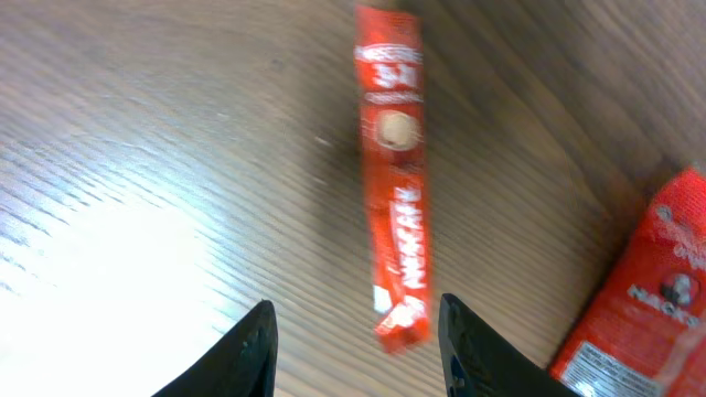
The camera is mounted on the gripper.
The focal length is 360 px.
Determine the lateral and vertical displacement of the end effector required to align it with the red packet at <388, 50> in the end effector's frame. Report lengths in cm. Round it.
2 centimetres to the right, then 7 centimetres up.
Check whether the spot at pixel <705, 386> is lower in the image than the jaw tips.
Yes.
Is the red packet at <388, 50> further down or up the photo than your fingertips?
Up.
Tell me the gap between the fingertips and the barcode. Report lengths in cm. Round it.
17 centimetres.
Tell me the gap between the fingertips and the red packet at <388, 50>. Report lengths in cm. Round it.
10 centimetres.
